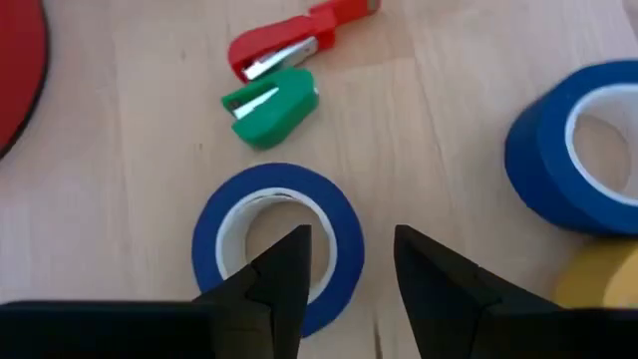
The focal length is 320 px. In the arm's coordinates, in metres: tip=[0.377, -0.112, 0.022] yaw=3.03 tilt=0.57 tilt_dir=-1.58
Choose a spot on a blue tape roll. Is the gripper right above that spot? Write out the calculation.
Blue tape roll: pixel (559, 189)
Going straight down, the gripper lands at: (351, 239)
Error right in the image ≈ 0.077 m
Error up in the image ≈ 0.017 m
Image right, in the arm's axes = (cos(yaw), sin(yaw)) = (cos(3.03), sin(3.03)) = (-0.994, 0.111)
Image up, in the arm's axes = (-sin(yaw), cos(yaw)) = (-0.111, -0.994)
Move = error right * image right + error up * image up = 0.077 * (-0.994, 0.111) + 0.017 * (-0.111, -0.994) = (-0.078, -0.008) m
Goal = tip + move = (0.377, -0.112) + (-0.078, -0.008) = (0.299, -0.120) m
Distance to move = sqrt((-0.078)^2 + (-0.008)^2) = 0.078 m
Lined up (within 0.02 m)? 0.078 >= 0.02, so no
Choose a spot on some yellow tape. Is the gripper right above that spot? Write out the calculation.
Yellow tape: pixel (599, 279)
Going straight down, the gripper lands at: (351, 239)
Error right in the image ≈ 0.086 m
Error up in the image ≈ -0.014 m
Image right, in the arm's axes = (cos(yaw), sin(yaw)) = (cos(3.03), sin(3.03)) = (-0.994, 0.111)
Image up, in the arm's axes = (-sin(yaw), cos(yaw)) = (-0.111, -0.994)
Move = error right * image right + error up * image up = 0.086 * (-0.994, 0.111) + (-0.014) * (-0.111, -0.994) = (-0.084, 0.023) m
Goal = tip + move = (0.377, -0.112) + (-0.084, 0.023) = (0.293, -0.089) m
Distance to move = sqrt((-0.084)^2 + 0.023^2) = 0.087 m
Lined up (within 0.02 m)? 0.087 >= 0.02, so no
